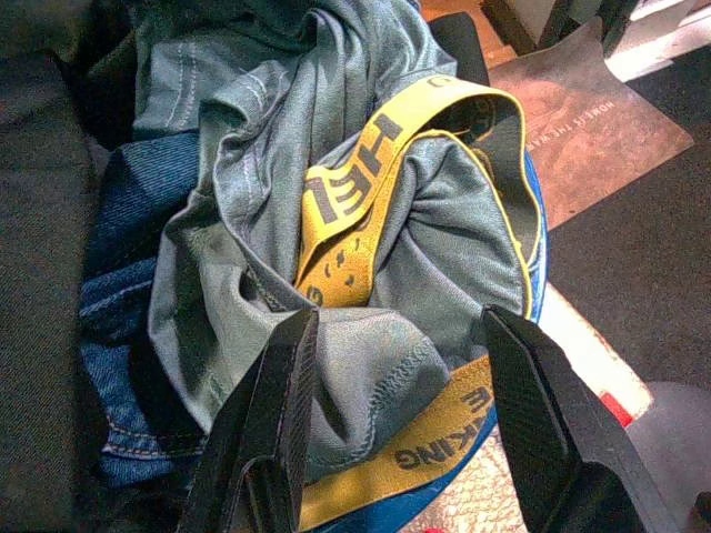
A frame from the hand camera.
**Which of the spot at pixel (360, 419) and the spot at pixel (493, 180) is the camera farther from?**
The spot at pixel (493, 180)

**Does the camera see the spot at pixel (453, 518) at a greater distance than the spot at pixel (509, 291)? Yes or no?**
Yes

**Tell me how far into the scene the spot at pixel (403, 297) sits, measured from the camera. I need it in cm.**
14.5 centimeters

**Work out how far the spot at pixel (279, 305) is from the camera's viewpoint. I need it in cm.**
15.1 centimeters

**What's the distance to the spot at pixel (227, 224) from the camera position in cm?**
14.2 centimeters

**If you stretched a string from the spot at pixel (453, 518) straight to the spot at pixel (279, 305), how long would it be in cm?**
43.2 centimeters

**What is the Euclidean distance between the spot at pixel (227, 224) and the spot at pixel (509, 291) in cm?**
8.9 centimeters

